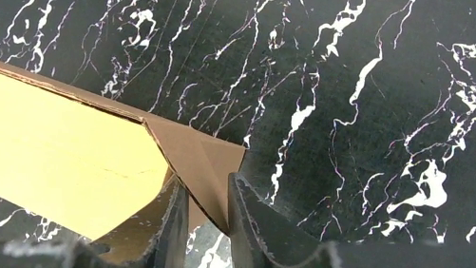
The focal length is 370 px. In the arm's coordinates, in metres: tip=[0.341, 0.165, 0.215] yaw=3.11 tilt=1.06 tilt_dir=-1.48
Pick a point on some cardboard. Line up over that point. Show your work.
Cardboard: at (71, 155)
Going straight down, the gripper lands at: (255, 189)
Offset right in the picture: about -0.070 m
Offset up in the picture: about 0.014 m
Picture right, in the arm's axes = (cos(yaw), sin(yaw)) = (cos(3.11), sin(3.11)) = (-1.000, 0.032)
Picture up, in the arm's axes = (-sin(yaw), cos(yaw)) = (-0.032, -1.000)
Move = offset right * picture right + offset up * picture up = -0.070 * (-1.000, 0.032) + 0.014 * (-0.032, -1.000) = (0.070, -0.016) m
New position = tip + move = (0.341, 0.165) + (0.070, -0.016) = (0.411, 0.149) m
Distance to move = sqrt(0.070^2 + (-0.016)^2) = 0.072 m
Lined up before moving (within 0.02 m)? 0.072 >= 0.02, so no
